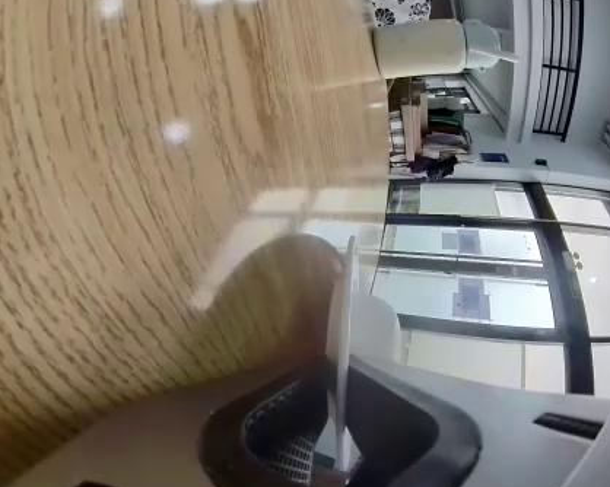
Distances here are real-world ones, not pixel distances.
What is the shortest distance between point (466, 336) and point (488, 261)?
97.3 centimetres

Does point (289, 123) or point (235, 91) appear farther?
point (289, 123)

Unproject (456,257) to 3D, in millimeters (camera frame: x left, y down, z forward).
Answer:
(-1825, 164, 2291)

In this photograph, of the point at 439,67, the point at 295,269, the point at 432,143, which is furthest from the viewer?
the point at 432,143

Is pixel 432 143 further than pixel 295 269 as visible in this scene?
Yes

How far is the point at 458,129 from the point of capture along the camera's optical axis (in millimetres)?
2763

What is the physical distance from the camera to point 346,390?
8.5 cm

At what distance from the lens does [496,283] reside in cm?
188.6

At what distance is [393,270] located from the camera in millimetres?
2553

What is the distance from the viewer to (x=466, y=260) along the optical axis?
7.238 feet

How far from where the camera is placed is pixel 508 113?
2632 millimetres

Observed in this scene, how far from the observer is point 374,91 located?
0.786 ft

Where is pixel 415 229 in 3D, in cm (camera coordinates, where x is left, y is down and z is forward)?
(-150.6, -19.9, 277.9)

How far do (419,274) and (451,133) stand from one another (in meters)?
2.315

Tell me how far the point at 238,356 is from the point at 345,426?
0.059 metres

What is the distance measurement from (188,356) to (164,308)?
0.72 inches

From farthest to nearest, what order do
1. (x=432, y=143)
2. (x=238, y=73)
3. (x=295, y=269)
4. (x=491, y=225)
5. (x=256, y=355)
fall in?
1. (x=432, y=143)
2. (x=491, y=225)
3. (x=295, y=269)
4. (x=256, y=355)
5. (x=238, y=73)

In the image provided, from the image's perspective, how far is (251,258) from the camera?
0.281 ft

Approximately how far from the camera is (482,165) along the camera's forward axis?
265.7cm

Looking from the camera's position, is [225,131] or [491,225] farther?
[491,225]

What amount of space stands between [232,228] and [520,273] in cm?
303.7

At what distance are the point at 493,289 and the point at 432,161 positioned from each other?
1.981 m

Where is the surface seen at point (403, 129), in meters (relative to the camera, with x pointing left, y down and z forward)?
(-1.193, -1.451, 2.395)
